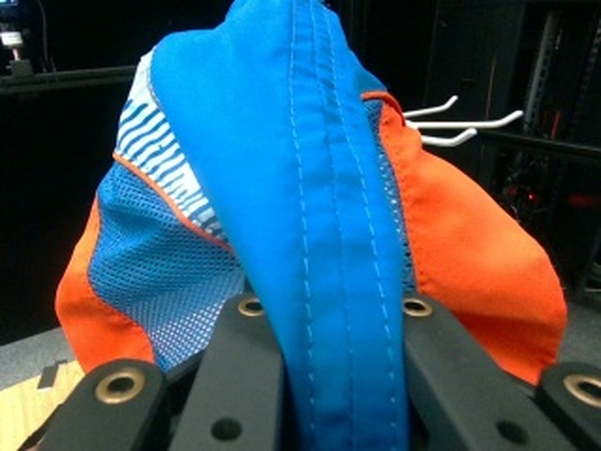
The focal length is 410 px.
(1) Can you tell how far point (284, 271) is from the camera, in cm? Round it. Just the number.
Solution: 7
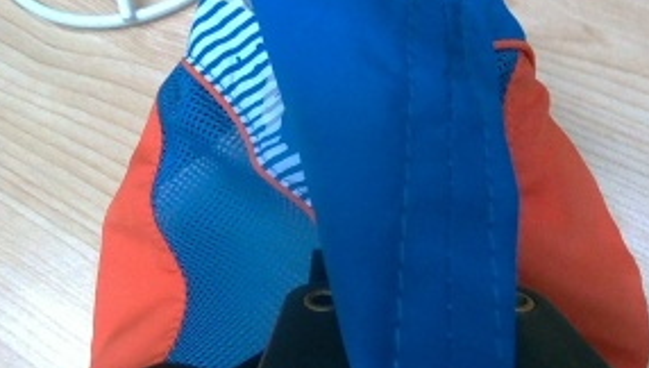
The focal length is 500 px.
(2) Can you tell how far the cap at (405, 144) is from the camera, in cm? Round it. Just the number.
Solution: 8
